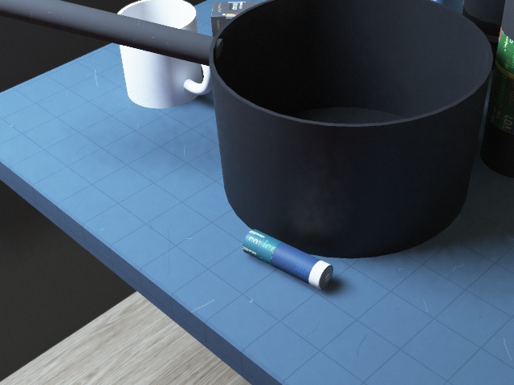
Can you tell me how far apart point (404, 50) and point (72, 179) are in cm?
29.2

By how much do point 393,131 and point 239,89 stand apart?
0.186 metres

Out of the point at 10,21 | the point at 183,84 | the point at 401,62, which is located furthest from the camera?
the point at 10,21

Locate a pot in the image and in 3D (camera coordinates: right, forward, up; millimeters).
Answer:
[330,82], at (64, 695, 96)

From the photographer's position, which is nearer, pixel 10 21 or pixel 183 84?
pixel 183 84

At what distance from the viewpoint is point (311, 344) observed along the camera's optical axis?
506mm

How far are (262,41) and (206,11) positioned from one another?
252 millimetres

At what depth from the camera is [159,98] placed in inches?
28.42

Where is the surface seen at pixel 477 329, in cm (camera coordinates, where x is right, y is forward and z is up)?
(14.1, 51.0, -8.8)

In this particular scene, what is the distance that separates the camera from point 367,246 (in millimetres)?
558

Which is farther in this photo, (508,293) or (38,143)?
(38,143)

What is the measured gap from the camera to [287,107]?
699mm

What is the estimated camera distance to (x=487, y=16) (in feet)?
2.478

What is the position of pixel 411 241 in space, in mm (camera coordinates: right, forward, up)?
(110, 567, -35)

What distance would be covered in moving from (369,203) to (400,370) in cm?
11.2

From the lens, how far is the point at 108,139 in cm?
69.4

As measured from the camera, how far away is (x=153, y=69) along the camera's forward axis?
70.3 cm

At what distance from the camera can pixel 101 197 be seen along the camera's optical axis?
0.631 m
